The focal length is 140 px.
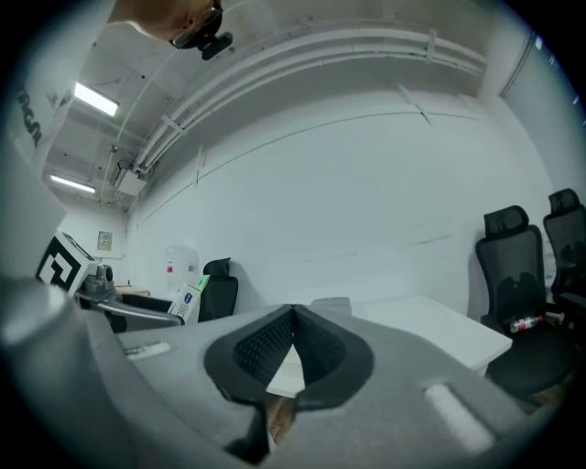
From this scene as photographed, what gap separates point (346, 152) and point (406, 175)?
45.9cm

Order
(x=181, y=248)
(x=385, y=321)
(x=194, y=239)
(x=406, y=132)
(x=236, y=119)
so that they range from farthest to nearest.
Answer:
(x=236, y=119), (x=194, y=239), (x=181, y=248), (x=406, y=132), (x=385, y=321)

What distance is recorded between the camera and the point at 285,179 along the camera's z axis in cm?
102.4

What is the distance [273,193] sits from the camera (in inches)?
40.87

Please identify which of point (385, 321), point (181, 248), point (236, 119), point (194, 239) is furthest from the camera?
point (236, 119)

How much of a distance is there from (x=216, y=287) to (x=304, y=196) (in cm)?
92.9

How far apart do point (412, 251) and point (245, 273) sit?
3.765 ft

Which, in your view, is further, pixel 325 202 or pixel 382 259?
pixel 325 202

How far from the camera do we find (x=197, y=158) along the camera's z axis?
150.3 cm

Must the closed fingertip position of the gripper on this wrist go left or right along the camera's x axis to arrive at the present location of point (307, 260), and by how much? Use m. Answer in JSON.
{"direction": "right", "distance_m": 0.088}

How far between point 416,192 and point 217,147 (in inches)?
81.63

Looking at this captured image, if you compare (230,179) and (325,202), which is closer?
(325,202)

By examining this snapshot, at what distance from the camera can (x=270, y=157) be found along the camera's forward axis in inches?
43.69

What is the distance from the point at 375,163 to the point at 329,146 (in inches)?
14.90

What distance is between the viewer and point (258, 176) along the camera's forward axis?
1.11m

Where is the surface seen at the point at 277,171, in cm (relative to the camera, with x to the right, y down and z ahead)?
(-13.6, -51.3, 105.9)

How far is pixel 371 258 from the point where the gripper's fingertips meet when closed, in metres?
0.81

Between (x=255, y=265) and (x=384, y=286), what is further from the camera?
(x=255, y=265)

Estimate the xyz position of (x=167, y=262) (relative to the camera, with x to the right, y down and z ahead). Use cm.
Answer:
(-119.2, 25.6, 100.9)

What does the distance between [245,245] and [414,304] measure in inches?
48.01

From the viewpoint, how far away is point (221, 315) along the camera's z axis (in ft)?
2.64

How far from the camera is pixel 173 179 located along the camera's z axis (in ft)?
5.65

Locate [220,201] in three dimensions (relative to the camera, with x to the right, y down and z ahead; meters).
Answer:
(-0.719, -0.328, 1.222)

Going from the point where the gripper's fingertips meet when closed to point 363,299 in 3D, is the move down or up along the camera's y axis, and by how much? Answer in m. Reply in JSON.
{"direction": "down", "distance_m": 0.329}

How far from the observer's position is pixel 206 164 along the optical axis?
1438 mm

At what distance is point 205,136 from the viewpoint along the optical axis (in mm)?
1613

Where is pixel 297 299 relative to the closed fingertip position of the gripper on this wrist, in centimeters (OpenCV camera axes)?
(2.3, 36.8, 75.4)
